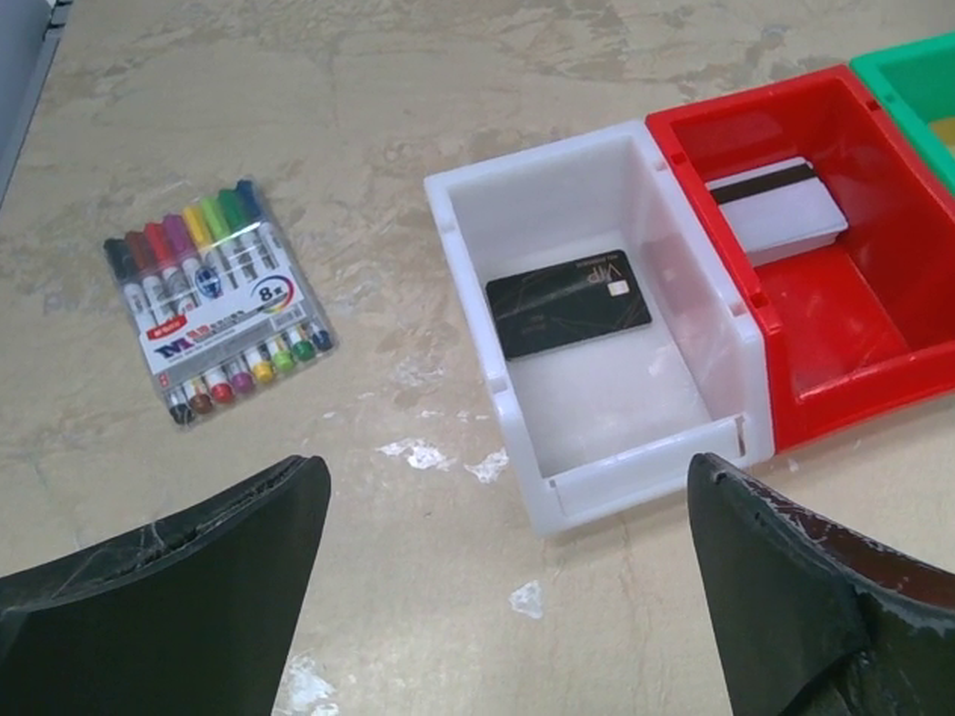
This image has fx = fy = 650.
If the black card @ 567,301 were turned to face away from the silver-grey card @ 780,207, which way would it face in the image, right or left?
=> Left
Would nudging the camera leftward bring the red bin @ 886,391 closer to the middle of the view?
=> No
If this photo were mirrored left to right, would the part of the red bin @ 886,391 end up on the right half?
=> No
